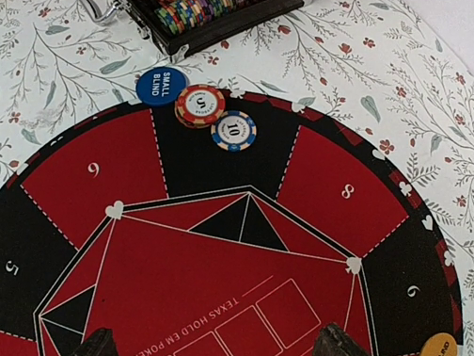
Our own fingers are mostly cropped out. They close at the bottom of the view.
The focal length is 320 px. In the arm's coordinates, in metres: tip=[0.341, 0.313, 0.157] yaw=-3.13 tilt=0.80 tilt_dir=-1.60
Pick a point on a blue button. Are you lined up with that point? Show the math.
Blue button: pixel (161, 85)
Going straight down, the gripper lands at: (209, 316)
Gap right in the picture ≈ -0.042 m
Gap up in the picture ≈ 0.205 m
Picture right, in the arm's axes = (cos(yaw), sin(yaw)) = (cos(-3.13), sin(-3.13)) = (-1.000, -0.012)
Picture up, in the arm's axes = (-sin(yaw), cos(yaw)) = (0.012, -1.000)
Move = gap right * picture right + gap up * picture up = -0.042 * (-1.000, -0.012) + 0.205 * (0.012, -1.000) = (0.044, -0.204) m
Goal = tip + move = (0.341, 0.313) + (0.044, -0.204) = (0.385, 0.109) m
Distance to move = sqrt(0.044^2 + (-0.204)^2) = 0.209 m
Lined up (within 0.02 m)? 0.209 >= 0.02, so no
